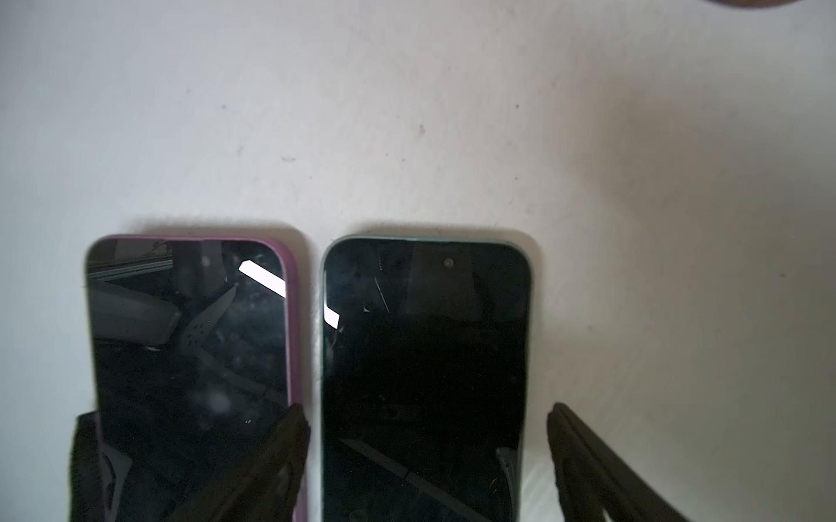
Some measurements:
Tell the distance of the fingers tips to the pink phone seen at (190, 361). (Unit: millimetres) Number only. 86
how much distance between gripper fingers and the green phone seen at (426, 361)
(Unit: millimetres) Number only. 18
